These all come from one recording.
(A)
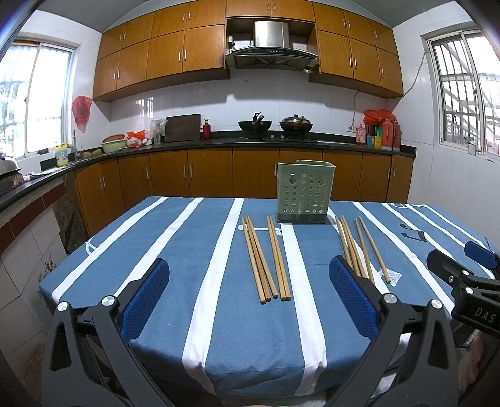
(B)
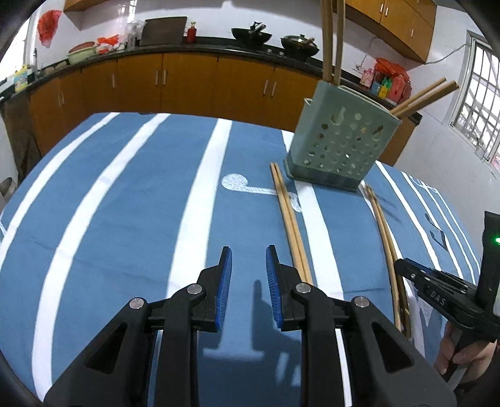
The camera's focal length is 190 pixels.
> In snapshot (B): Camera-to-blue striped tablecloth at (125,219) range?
Around 16.5 cm.
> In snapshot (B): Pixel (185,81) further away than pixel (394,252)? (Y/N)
Y
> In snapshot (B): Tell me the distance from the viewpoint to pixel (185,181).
22.0 cm or so.
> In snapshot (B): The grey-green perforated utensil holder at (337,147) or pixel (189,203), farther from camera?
The grey-green perforated utensil holder at (337,147) is farther.
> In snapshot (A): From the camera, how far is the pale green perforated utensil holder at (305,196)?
The pale green perforated utensil holder at (305,196) sits about 43.3 cm away.
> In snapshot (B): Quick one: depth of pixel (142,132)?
28.2 cm.
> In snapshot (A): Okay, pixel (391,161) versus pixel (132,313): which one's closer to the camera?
Pixel (132,313) sits closer.
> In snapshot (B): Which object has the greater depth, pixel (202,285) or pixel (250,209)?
Farther: pixel (250,209)
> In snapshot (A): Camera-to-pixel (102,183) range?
That's 130.5 cm.
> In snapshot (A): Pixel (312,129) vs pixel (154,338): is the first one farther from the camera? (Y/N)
Y
